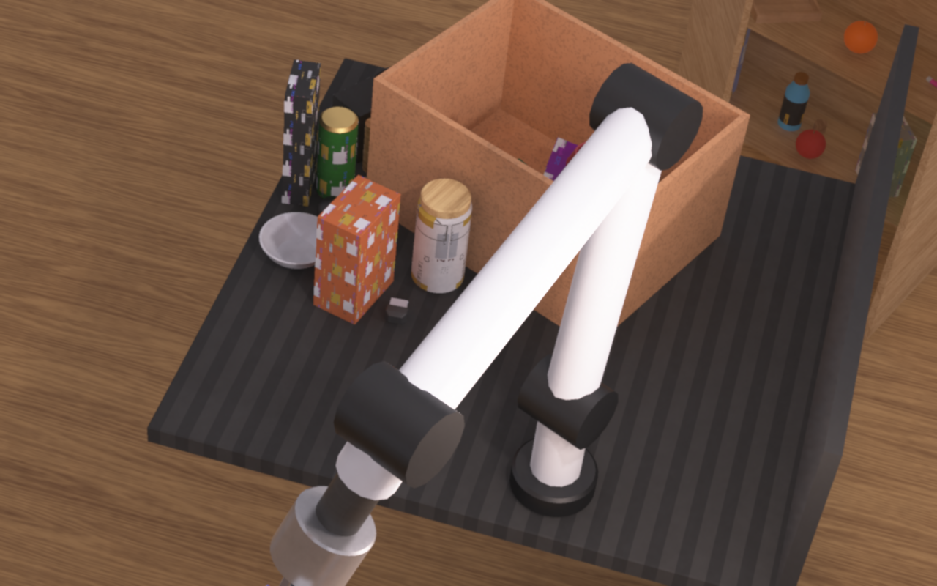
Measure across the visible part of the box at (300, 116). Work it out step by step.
Real span ≈ 20.8 cm
Edges: (297, 205), (303, 60)
Apparent span = √((303 - 297)² + (205 - 60)²) = 145 px
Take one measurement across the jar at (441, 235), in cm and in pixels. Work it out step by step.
Real span ≈ 6.9 cm
Edges: (415, 233), (468, 238)
Apparent span = √((468 - 415)² + (238 - 233)²) = 53 px
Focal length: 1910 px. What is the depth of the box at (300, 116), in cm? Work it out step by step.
Distance = focal length × real span / apparent span = 1910 × 20.8 / 145 = 274.0 cm
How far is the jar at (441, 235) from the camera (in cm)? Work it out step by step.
Distance = focal length × real span / apparent span = 1910 × 6.9 / 53 = 248.7 cm
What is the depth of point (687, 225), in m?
2.563
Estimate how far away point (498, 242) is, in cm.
252.8
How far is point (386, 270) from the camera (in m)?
2.528
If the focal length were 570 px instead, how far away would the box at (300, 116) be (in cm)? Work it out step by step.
Distance = focal length × real span / apparent span = 570 × 20.8 / 145 = 81.8 cm
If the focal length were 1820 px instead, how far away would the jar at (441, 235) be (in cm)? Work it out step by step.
Distance = focal length × real span / apparent span = 1820 × 6.9 / 53 = 236.9 cm
